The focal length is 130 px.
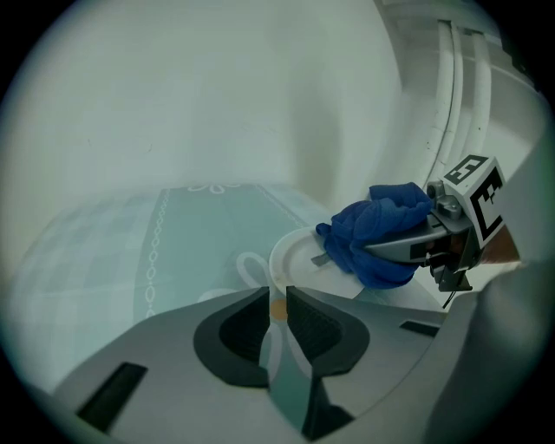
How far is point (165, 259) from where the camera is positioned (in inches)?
5.32

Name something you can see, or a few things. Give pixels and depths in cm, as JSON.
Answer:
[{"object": "plate", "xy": [299, 258], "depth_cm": 17.9}]

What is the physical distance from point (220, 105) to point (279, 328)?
0.443 metres

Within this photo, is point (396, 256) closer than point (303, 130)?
Yes

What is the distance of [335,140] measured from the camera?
465 millimetres

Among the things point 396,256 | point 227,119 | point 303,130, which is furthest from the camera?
point 303,130

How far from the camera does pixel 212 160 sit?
31.9cm

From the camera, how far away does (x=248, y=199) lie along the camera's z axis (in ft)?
0.999

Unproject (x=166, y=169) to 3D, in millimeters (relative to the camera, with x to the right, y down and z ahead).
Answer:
(-291, -138, 267)

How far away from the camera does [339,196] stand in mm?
693

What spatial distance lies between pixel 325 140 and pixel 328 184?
0.208m

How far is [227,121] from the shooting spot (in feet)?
0.917

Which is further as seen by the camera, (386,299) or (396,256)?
(386,299)

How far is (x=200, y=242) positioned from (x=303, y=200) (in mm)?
286

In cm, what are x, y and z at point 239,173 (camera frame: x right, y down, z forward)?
(-11.4, -15.0, 37.5)

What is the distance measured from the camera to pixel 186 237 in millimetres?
174

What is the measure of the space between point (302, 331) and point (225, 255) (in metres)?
0.130

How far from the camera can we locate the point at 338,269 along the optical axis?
0.579 ft
